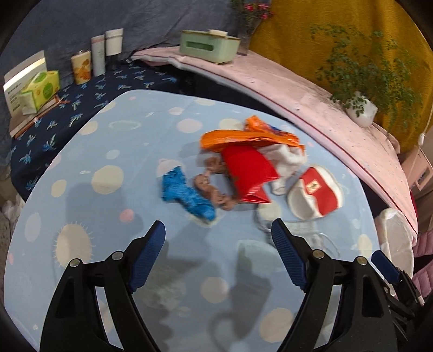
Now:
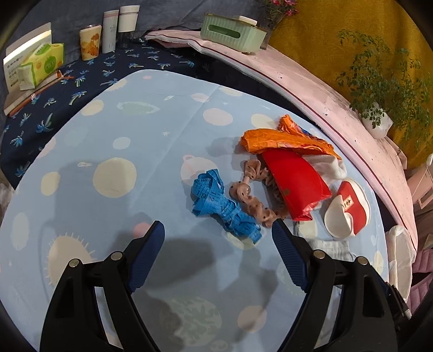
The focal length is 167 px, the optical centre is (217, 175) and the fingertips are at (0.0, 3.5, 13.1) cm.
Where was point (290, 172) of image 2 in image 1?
[241, 162]
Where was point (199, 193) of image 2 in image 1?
[165, 184]
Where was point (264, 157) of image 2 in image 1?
[224, 153]
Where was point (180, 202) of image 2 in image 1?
[154, 193]
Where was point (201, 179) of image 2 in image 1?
[168, 174]
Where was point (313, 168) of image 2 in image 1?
[264, 157]
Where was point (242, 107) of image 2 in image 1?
[212, 115]
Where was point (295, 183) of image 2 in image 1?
[243, 171]
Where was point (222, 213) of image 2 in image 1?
[182, 198]
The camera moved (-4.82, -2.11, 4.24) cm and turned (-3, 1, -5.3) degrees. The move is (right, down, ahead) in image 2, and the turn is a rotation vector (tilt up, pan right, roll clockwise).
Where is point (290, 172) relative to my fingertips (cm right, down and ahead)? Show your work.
Match in image 1: (241, 162)
Lens distortion: too large to triangulate
Estimated depth ~ 16.3 cm
Right of the camera ~ 7.7 cm
Down from the camera ~ -0.4 cm
Offset = (right, down, depth) - fingertips = (7.7, -0.4, 16.3) - (0.0, 3.5, 13.1) = (7.7, -3.9, 3.2) cm
Is that point where the fingertips would close? no
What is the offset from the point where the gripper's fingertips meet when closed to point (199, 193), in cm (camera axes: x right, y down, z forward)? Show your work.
Match in image 1: (165, 184)
Lens distortion: small
Without the rotation = (165, 184) rotated by (3, -1, 5.3) degrees = (162, 170)
Disparity in x = 162 - 199 = -37 px
Pixels from centre = 162 - 217 = -55 px
Depth = (focal length * move right - pixels from centre * move ahead) / disparity = (167 * (-4.82) - (-55) * 4.24) / (-37) = (-804.94 - (-233.2)) / (-37) = -571.74 / (-37) = 15.5 cm
Right of the camera = (x - centre x) * depth / focal length = (199 - 217) * 15.5 / 167 = -1.7 cm
Down from the camera = (y - centre y) * depth / focal length = (193 - 175) * 15.5 / 167 = 1.7 cm
Offset = (right, down, depth) - fingertips = (-1.7, 1.7, 15.5) - (0.0, 3.5, 13.1) = (-1.7, -1.8, 2.4) cm
Is that point where the fingertips would close? no
